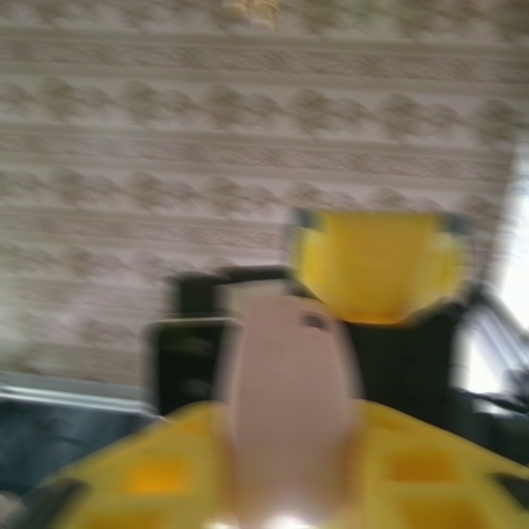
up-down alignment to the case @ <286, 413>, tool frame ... Up: 12 mm.
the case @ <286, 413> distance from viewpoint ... 80 mm.
